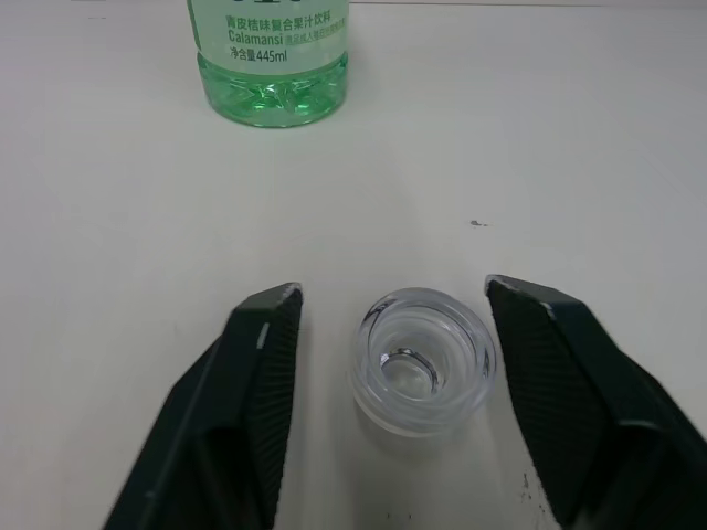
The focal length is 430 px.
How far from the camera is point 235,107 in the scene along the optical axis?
171 mm

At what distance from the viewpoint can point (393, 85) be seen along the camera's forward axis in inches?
7.88

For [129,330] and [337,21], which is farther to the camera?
[337,21]

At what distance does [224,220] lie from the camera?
137 mm

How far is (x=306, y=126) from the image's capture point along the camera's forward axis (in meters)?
0.176

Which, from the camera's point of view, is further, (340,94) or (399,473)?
(340,94)

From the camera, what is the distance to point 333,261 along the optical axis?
0.128 metres

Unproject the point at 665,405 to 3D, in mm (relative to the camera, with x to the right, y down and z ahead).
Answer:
(45, 21, 62)

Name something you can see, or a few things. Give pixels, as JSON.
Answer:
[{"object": "small clear glass stopper", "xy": [424, 358]}]

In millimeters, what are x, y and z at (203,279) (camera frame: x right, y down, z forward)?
(-42, 6, 120)

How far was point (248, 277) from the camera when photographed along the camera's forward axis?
12.2 centimetres

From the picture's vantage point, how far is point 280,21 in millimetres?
147

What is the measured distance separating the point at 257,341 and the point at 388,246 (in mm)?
70

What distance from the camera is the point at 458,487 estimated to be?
0.297ft

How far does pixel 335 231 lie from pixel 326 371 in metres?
0.049

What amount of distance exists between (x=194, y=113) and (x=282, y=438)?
140 mm

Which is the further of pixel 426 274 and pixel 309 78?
pixel 309 78

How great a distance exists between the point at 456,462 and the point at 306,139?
126 millimetres
